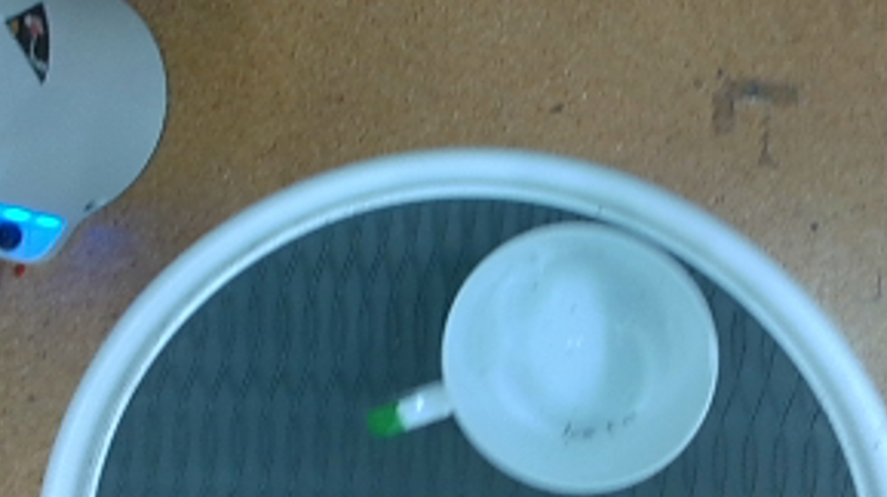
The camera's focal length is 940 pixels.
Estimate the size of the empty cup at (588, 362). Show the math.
True size ≈ 7.2 cm
Edge pixels: (450, 315), (711, 404)
Size in the image = √((711 − 450)² + (404 − 315)²) = 276 px
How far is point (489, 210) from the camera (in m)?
0.329
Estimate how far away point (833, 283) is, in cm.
49.7
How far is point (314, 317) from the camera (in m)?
0.336
